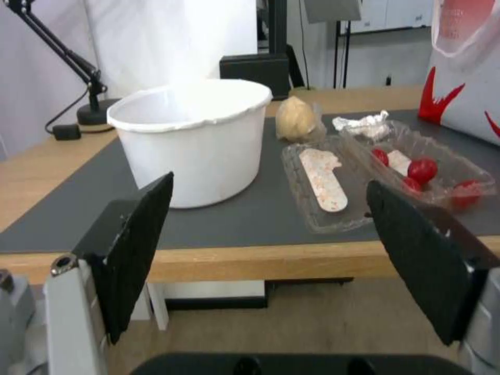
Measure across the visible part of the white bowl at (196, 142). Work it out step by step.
Real size ≈ 18.1 cm
Endpoints: (126, 156), (263, 129)
Size in pixels = sqrt((263 - 126)^2 + (156 - 129)^2) = 140 px
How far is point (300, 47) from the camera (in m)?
2.899
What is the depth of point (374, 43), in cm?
295.7
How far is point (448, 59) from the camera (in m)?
0.436
